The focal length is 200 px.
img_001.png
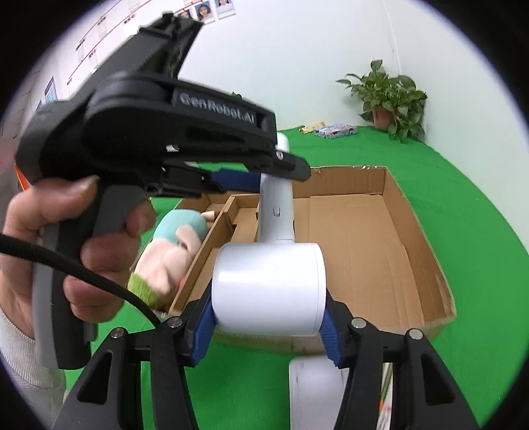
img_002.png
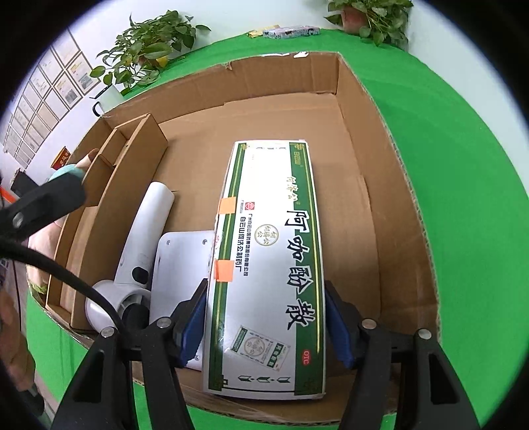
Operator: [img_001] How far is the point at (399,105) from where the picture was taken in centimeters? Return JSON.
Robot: {"answer_cm": 58.0}
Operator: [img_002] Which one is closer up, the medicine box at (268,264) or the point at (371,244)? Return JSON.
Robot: {"answer": "medicine box at (268,264)"}
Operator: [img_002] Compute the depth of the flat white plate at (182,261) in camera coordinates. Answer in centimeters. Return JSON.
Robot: {"answer_cm": 12.9}
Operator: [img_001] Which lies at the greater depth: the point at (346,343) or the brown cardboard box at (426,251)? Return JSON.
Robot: {"answer": "brown cardboard box at (426,251)"}
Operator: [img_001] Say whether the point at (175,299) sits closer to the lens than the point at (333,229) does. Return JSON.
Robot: {"answer": true}
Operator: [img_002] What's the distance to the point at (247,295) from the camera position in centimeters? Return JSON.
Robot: {"answer_cm": 9.8}
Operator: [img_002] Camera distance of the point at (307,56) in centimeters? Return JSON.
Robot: {"answer_cm": 17.3}
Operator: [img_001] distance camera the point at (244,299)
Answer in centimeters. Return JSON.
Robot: {"answer_cm": 9.2}
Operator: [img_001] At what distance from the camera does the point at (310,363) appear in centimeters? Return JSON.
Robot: {"answer_cm": 16.5}
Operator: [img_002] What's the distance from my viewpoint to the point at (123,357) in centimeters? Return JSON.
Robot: {"answer_cm": 5.7}
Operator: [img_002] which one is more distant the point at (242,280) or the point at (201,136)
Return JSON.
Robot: {"answer": "point at (201,136)"}
